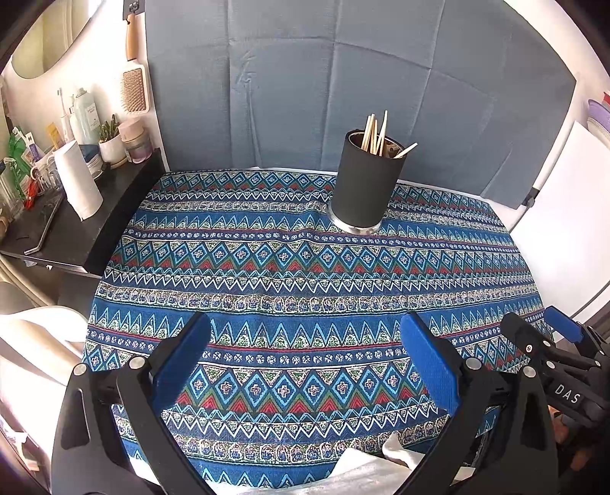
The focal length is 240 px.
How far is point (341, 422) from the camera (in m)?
0.231
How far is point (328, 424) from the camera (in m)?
0.228
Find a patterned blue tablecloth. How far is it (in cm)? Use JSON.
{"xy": [290, 274], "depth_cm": 36.5}
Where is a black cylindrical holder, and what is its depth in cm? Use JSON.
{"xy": [362, 183], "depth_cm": 36.3}
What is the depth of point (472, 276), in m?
0.406
